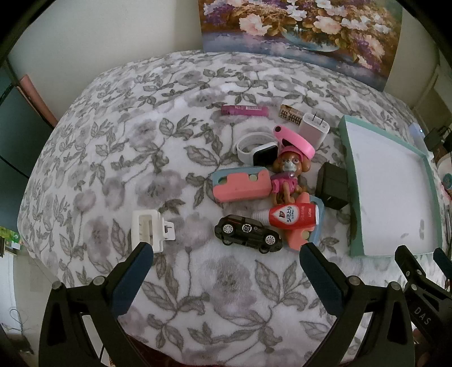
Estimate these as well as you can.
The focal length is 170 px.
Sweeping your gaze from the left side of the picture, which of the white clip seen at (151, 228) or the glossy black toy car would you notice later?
the glossy black toy car

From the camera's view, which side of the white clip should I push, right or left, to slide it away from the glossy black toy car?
right

